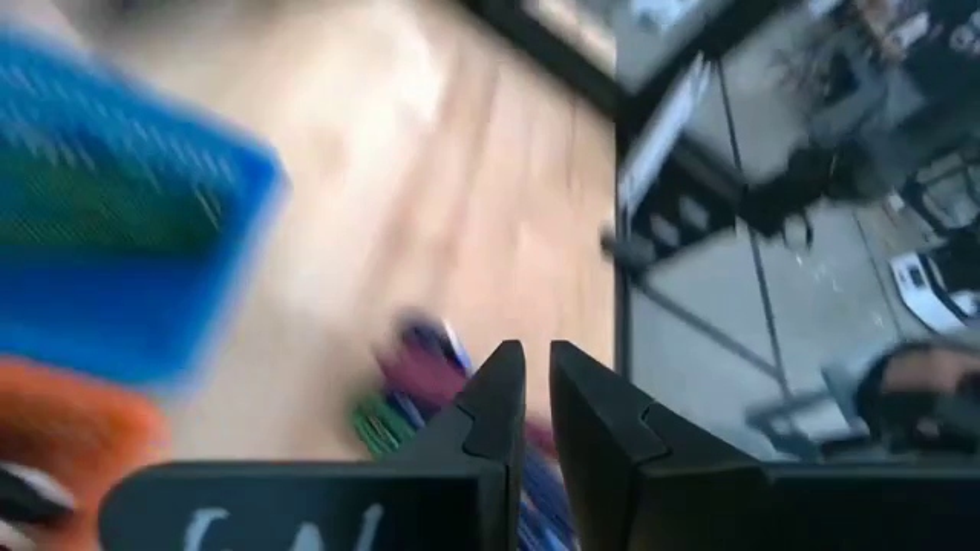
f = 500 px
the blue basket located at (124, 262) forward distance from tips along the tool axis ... 5 inches.
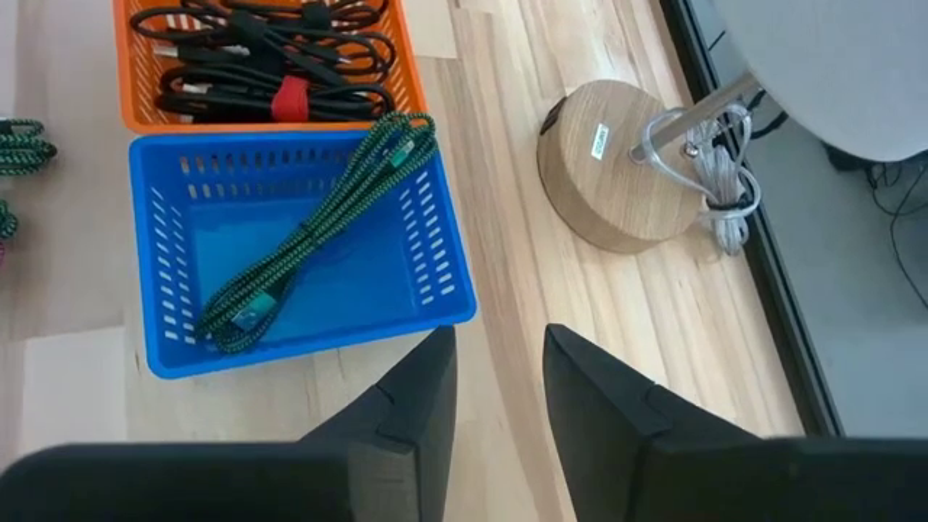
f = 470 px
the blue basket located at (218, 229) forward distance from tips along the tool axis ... 6 inches.
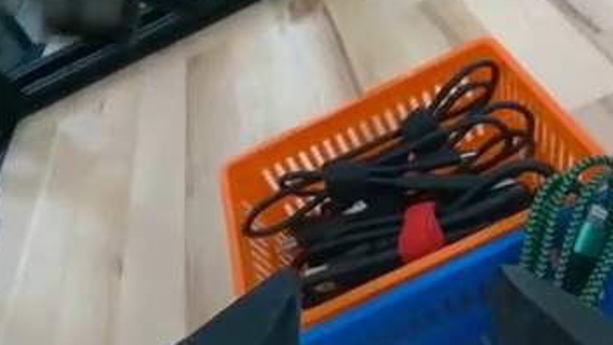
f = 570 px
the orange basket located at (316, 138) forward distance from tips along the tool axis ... 7 inches.
